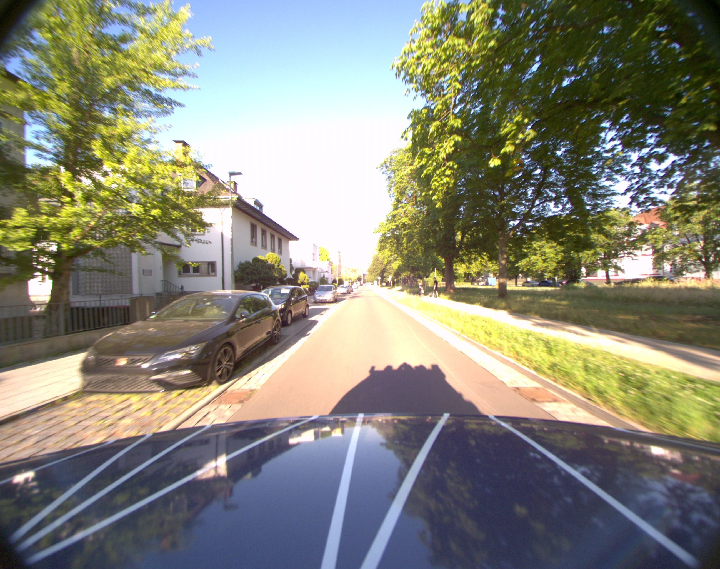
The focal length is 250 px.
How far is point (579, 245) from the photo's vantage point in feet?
46.9

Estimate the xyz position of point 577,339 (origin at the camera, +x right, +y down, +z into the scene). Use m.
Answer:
(6.25, 1.51, 7.31)

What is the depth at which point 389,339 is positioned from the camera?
8.33 m

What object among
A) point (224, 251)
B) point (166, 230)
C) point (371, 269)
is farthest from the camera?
point (371, 269)

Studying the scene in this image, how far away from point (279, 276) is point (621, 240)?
4186 centimetres

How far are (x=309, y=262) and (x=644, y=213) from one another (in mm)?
44686

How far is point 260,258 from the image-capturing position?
67.0ft

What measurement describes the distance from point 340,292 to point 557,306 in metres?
29.0

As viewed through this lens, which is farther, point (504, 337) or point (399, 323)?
point (399, 323)

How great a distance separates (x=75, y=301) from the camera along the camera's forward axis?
1571 centimetres

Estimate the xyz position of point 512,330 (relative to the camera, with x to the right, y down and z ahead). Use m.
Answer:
(5.39, 1.53, 9.00)

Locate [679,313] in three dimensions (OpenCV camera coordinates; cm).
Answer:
(1295, 107, 1030)

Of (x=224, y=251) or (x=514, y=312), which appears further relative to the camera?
(x=224, y=251)

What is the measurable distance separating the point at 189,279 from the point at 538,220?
25.1 meters

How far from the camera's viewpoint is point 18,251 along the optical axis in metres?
4.47

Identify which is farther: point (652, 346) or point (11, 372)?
point (652, 346)

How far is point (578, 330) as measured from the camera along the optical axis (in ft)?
26.0

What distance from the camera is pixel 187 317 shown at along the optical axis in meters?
4.91

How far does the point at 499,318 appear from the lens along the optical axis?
39.1 feet

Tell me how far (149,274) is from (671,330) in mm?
24126

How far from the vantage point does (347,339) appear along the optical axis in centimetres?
764

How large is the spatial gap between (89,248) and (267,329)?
4838mm

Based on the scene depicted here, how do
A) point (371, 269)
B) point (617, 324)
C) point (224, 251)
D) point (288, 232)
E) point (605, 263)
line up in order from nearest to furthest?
1. point (617, 324)
2. point (224, 251)
3. point (288, 232)
4. point (605, 263)
5. point (371, 269)
